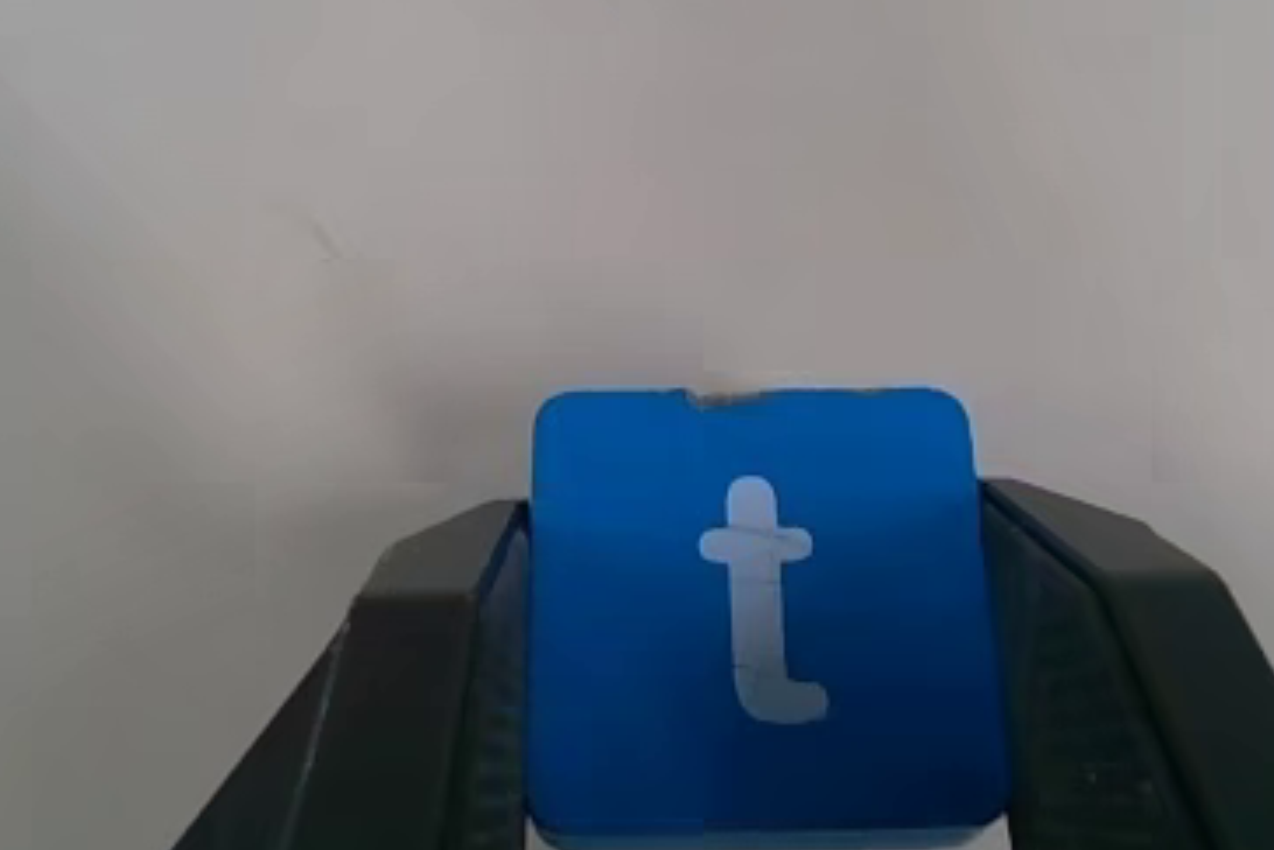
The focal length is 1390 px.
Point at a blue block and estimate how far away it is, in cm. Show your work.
Location: (761, 599)
Opposite edges: (764, 398), (769, 849)
Size in pixels = sqrt((769 - 764)^2 + (849 - 398)^2) = 451 px
True size ≈ 3.1 cm
Depth = focal length * true size / size in pixels = 1390 * 3.1 / 451 = 9.6 cm
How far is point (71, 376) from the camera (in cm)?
12.8
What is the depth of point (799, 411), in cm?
9.9
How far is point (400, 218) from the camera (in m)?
0.137
